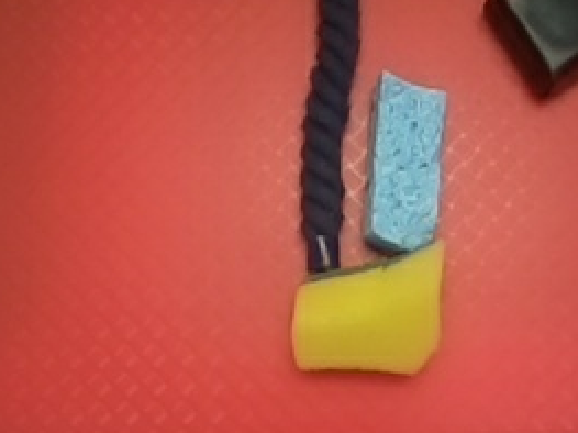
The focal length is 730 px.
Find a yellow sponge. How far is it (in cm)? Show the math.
Location: (368, 311)
Opposite edges: (293, 307), (440, 307)
Size in pixels = 440 - 293 = 147 px
Real size ≈ 5.8 cm
Depth = focal length * real size / size in pixels = 730 * 5.8 / 147 = 28.8 cm
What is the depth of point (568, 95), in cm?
31.0
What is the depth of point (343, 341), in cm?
28.8
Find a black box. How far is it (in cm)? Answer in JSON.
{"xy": [554, 16], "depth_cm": 29.3}
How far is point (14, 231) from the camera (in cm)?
30.0
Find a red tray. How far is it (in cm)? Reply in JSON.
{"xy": [104, 152], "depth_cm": 30.3}
